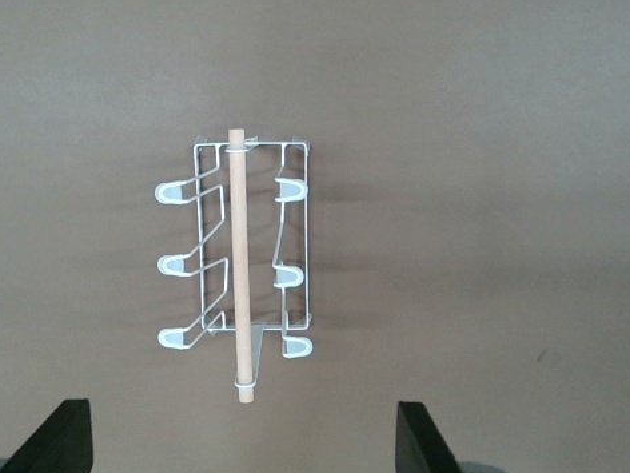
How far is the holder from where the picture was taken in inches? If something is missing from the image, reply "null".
18.6
